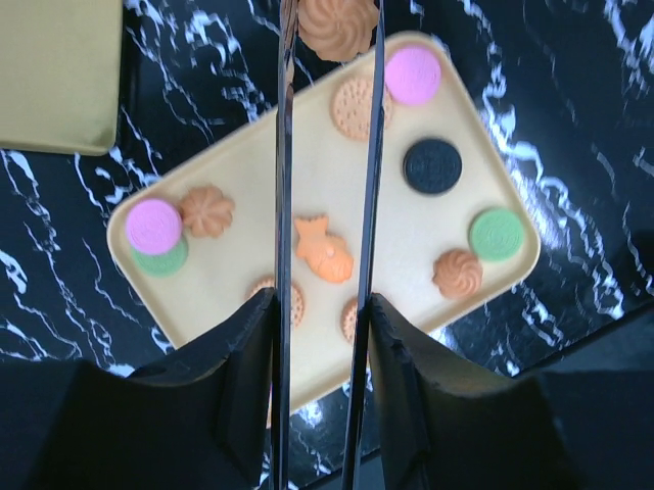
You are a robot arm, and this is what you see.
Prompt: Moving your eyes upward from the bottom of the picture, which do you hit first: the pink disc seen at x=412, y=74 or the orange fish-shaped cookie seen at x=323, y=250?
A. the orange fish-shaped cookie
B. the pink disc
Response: A

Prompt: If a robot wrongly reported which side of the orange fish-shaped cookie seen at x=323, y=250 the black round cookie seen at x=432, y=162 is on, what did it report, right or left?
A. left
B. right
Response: A

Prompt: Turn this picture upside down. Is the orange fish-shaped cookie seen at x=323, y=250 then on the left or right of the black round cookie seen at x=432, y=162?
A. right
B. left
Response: A

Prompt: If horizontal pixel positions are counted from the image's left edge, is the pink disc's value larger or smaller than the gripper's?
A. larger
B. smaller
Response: A

